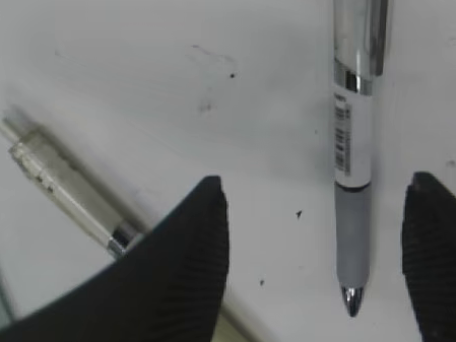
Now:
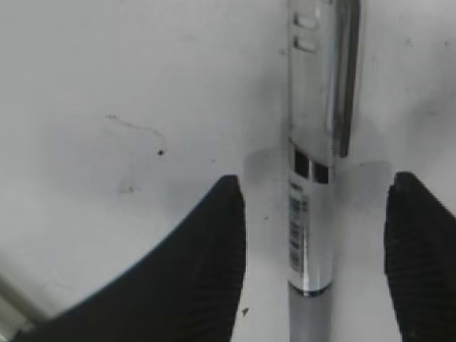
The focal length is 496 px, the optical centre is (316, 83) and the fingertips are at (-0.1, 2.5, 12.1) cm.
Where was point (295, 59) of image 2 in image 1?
out of view
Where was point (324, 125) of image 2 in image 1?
[363, 45]
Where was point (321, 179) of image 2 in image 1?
[361, 91]
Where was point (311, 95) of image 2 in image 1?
[352, 21]
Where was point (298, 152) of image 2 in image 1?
[341, 68]
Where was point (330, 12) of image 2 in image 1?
out of view
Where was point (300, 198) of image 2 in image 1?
[343, 107]
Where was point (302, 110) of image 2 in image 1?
[344, 33]
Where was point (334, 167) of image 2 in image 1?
[371, 82]
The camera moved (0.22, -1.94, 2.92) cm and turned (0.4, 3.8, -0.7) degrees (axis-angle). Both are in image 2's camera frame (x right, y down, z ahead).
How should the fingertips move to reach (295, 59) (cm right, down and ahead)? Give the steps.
Same point in image 1: out of view, so can't triangulate
Depth by eye: about 10.9 cm
Right of the camera = (x - centre x) * depth / focal length = (295 - 316) * 10.9 / 496 = -0.5 cm
Down from the camera = (y - centre y) * depth / focal length = (59 - 83) * 10.9 / 496 = -0.5 cm
From the fingertips = (right, down, depth) - fingertips = (-0.5, -0.5, 10.9) - (-0.1, 2.5, 12.1) = (-0.4, -3.0, -1.2) cm
Between the fingers? no
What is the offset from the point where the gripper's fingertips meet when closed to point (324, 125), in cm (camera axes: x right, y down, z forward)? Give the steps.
Same point in image 1: (363, 45)
Lens distortion: small
Without the rotation = (363, 45) rotated by (-0.4, -3.8, 0.7) degrees = (330, 49)
Shift in y = 49 - 125 = -76 px
Pixels from centre = 49 - 83 = -34 px
Depth = (focal length * move down - pixels from centre * move ahead) / shift = (496 * (-1.94) - (-34) * 2.92) / (-76) = (-962.24 - (-99.28)) / (-76) = -862.96 / (-76) = 11.4 cm
Right of the camera = (x - centre x) * depth / focal length = (324 - 316) * 11.4 / 496 = 0.2 cm
Down from the camera = (y - centre y) * depth / focal length = (125 - 83) * 11.4 / 496 = 1.0 cm
From the fingertips = (right, down, depth) - fingertips = (0.2, 1.0, 11.4) - (-0.1, 2.5, 12.1) = (0.3, -1.5, -0.7) cm
Between the fingers? maybe
